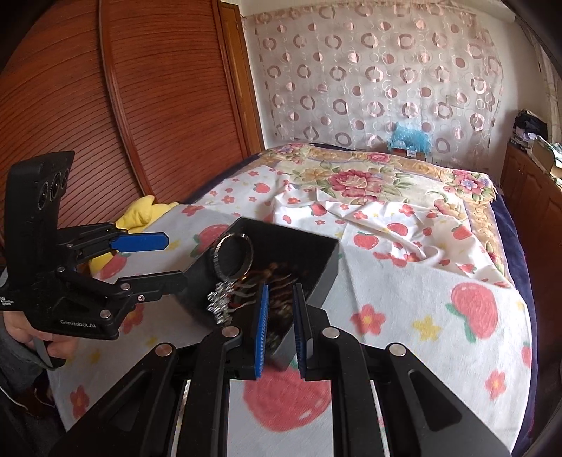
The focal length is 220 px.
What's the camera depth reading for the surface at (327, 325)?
0.088 meters

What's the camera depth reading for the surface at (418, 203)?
0.769 meters

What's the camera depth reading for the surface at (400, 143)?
1.506 meters

